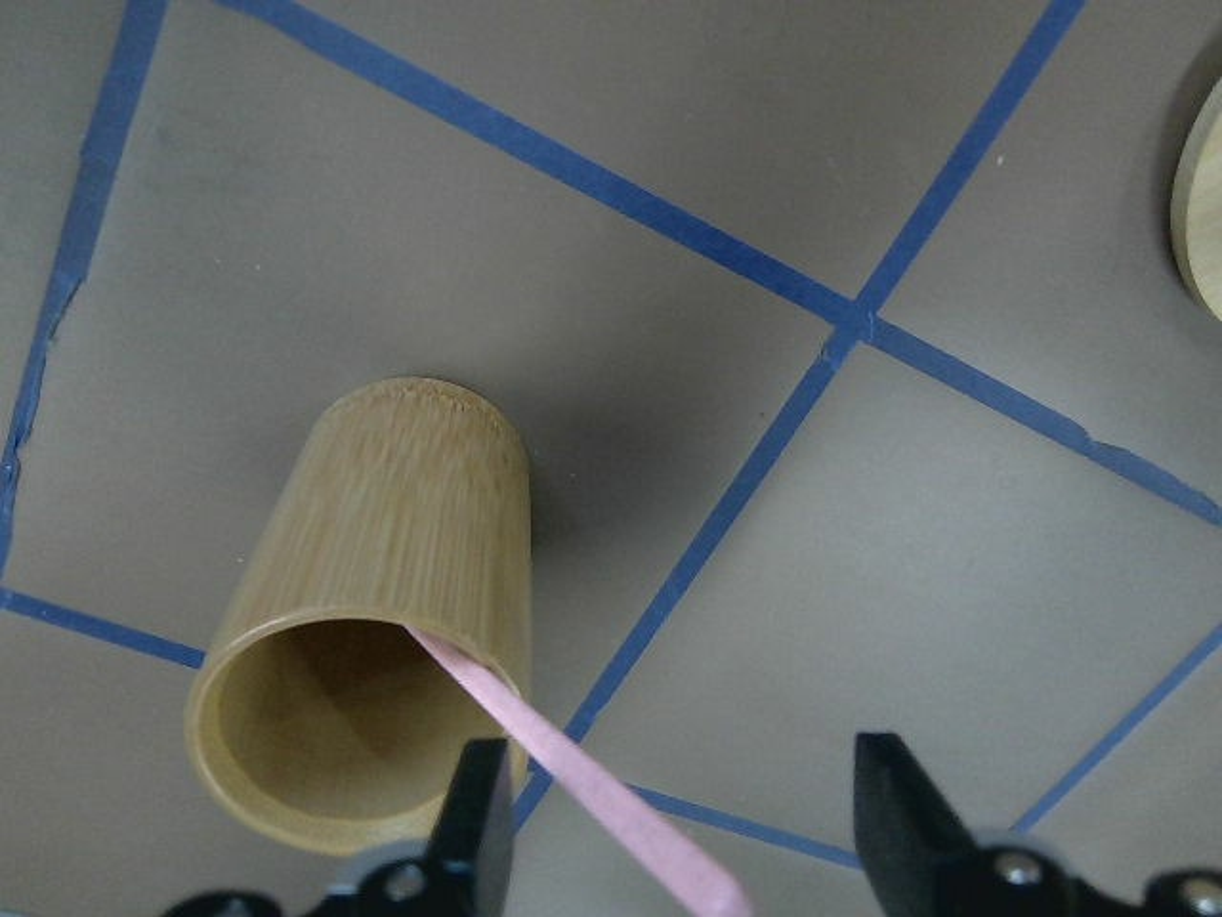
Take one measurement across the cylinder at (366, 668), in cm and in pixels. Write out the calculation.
Physical size: about 14.7 cm
Edges: (284, 842), (492, 406)
Size in pixels = sqrt((492 - 284)^2 + (842 - 406)^2) = 483 px
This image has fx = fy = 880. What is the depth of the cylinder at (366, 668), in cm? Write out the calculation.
Distance from the camera = focal length * physical size / size in pixels = 880 * 14.7 / 483 = 26.8 cm
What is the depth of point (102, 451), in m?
0.308
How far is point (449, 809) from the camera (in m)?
0.128
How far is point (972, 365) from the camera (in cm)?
31.9
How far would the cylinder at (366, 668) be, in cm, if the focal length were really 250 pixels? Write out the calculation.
Distance from the camera = focal length * physical size / size in pixels = 250 * 14.7 / 483 = 7.6 cm
